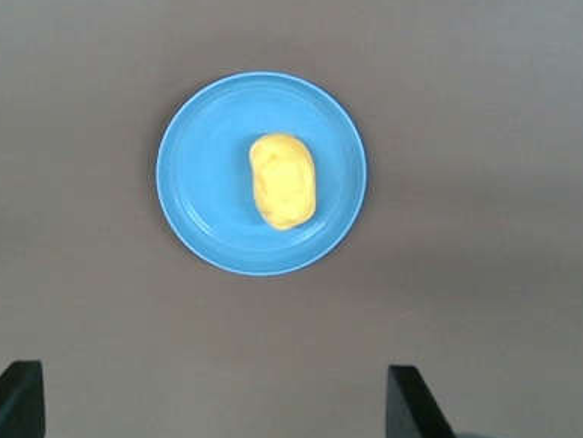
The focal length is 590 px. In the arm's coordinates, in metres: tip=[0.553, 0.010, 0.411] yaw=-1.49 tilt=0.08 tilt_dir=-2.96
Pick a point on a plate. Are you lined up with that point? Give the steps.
Plate: at (203, 171)
Going straight down, the gripper lands at: (240, 143)
Offset right in the image ≈ -0.036 m
Offset up in the image ≈ -0.026 m
Image right, in the arm's axes = (cos(yaw), sin(yaw)) = (cos(-1.49), sin(-1.49)) = (0.081, -0.997)
Image up, in the arm's axes = (-sin(yaw), cos(yaw)) = (0.997, 0.081)
Move = offset right × image right + offset up × image up = -0.036 × (0.081, -0.997) + (-0.026) × (0.997, 0.081) = (-0.029, 0.034) m
Target = tip + move = (0.553, 0.010) + (-0.029, 0.034) = (0.524, 0.044) m
Distance to move = √((-0.029)² + 0.034²) = 0.045 m
Lined up (within 0.02 m)? 0.045 ≥ 0.02, so no
